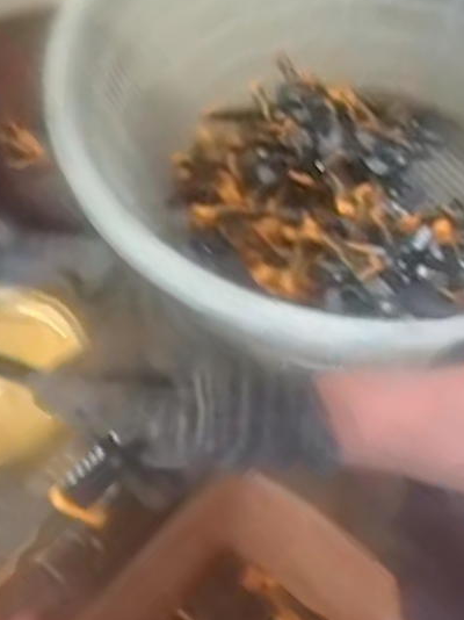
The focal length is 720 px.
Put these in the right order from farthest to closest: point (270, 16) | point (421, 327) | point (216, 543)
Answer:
point (270, 16), point (216, 543), point (421, 327)

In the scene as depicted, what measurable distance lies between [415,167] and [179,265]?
19.75 inches

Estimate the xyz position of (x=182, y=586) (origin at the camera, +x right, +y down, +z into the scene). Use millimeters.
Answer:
(-44, 255, 700)

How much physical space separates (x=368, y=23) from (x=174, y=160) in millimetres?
331

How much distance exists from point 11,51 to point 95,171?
1.496 ft

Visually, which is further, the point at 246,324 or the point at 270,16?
the point at 270,16

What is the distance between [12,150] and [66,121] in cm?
41.1

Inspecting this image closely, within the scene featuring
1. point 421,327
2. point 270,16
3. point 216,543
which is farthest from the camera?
point 270,16

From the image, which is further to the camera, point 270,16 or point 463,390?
point 270,16

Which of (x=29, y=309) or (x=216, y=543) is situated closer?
(x=29, y=309)

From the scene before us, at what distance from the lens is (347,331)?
54.3 cm

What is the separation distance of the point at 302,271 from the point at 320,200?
0.415ft

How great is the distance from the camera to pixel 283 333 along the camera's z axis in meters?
0.552

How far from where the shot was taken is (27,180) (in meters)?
0.828

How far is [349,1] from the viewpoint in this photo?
942 mm

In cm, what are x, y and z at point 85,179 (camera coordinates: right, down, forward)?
(-12.6, -11.4, 62.4)

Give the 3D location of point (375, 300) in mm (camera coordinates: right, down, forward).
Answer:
(154, -12, 766)

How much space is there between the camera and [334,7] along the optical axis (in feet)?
3.126

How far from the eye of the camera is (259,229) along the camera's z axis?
0.853m

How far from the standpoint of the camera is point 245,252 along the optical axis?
2.899 feet

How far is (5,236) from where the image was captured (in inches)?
34.43

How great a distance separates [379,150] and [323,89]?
0.401ft

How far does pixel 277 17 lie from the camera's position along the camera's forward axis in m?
0.957
